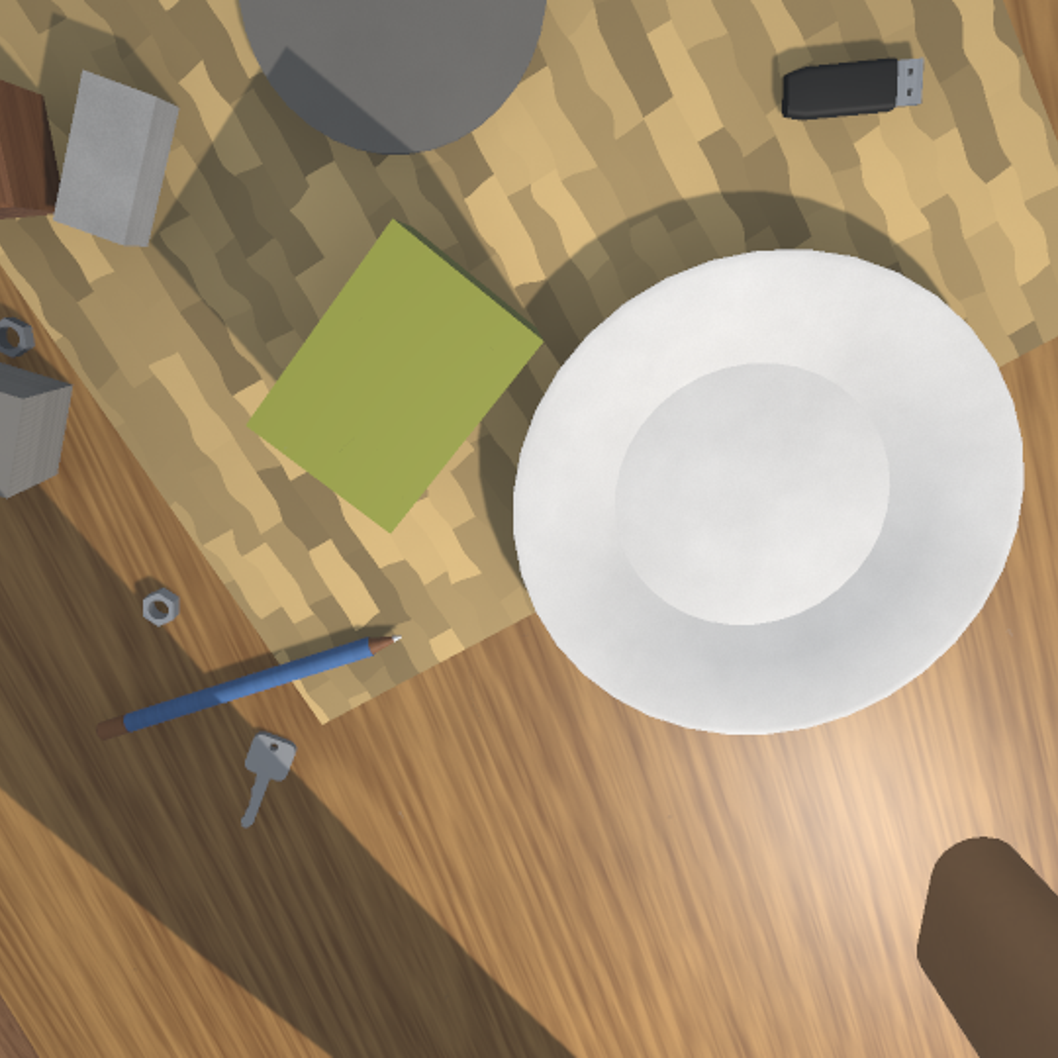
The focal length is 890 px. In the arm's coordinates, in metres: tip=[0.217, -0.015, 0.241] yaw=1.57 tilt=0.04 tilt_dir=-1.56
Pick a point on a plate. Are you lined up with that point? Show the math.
Plate: at (769, 492)
Where the gripper would land: (488, 451)
Gap right in the picture ≈ 0.108 m
Gap up in the picture ≈ -0.013 m
Picture right, in the arm's axes = (cos(yaw), sin(yaw)) = (cos(1.57), sin(1.57)) = (0.001, 1.000)
Picture up, in the arm's axes = (-sin(yaw), cos(yaw)) = (-1.000, 0.001)
Move = gap right * picture right + gap up * picture up = 0.108 * (0.001, 1.000) + (-0.013) * (-1.000, 0.001) = (0.013, 0.108) m
Goal = tip + move = (0.217, -0.015) + (0.013, 0.108) = (0.230, 0.093) m
Distance to move = sqrt(0.013^2 + 0.108^2) = 0.109 m
Lined up (within 0.02 m)? 0.109 >= 0.02, so no
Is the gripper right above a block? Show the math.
Block: at (394, 377)
Where the gripper would land: (488, 451)
Gap right in the picture ≈ -0.029 m
Gap up in the picture ≈ 0.036 m
Picture right, in the arm's axes = (cos(yaw), sin(yaw)) = (cos(1.57), sin(1.57)) = (0.001, 1.000)
Picture up, in the arm's axes = (-sin(yaw), cos(yaw)) = (-1.000, 0.001)
Move = gap right * picture right + gap up * picture up = -0.029 * (0.001, 1.000) + 0.036 * (-1.000, 0.001) = (-0.036, -0.029) m
Goal = tip + move = (0.217, -0.015) + (-0.036, -0.029) = (0.181, -0.044) m
Distance to move = sqrt((-0.036)^2 + (-0.029)^2) = 0.046 m
Lined up (within 0.02 m)? 0.046 >= 0.02, so no
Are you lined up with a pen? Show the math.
Pen: at (243, 686)
Where the gripper would land: (488, 451)
Gap right in the picture ≈ -0.100 m
Gap up in the picture ≈ -0.101 m
Picture right, in the arm's axes = (cos(yaw), sin(yaw)) = (cos(1.57), sin(1.57)) = (0.001, 1.000)
Picture up, in the arm's axes = (-sin(yaw), cos(yaw)) = (-1.000, 0.001)
Move = gap right * picture right + gap up * picture up = -0.100 * (0.001, 1.000) + (-0.101) * (-1.000, 0.001) = (0.101, -0.100) m
Goal = tip + move = (0.217, -0.015) + (0.101, -0.100) = (0.318, -0.115) m
Distance to move = sqrt(0.101^2 + (-0.100)^2) = 0.142 m
Lined up (within 0.02 m)? 0.142 >= 0.02, so no
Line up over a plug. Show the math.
Plug: at (851, 89)
Where the gripper would land: (488, 451)
Gap right in the picture ≈ 0.119 m
Gap up in the picture ≈ 0.128 m
Picture right, in the arm's axes = (cos(yaw), sin(yaw)) = (cos(1.57), sin(1.57)) = (0.001, 1.000)
Picture up, in the arm's axes = (-sin(yaw), cos(yaw)) = (-1.000, 0.001)
Move = gap right * picture right + gap up * picture up = 0.119 * (0.001, 1.000) + 0.128 * (-1.000, 0.001) = (-0.128, 0.119) m
Goal = tip + move = (0.217, -0.015) + (-0.128, 0.119) = (0.089, 0.104) m
Distance to move = sqrt((-0.128)^2 + 0.119^2) = 0.175 m
Lined up to begin with (within 0.02 m)? 0.175 >= 0.02, so no
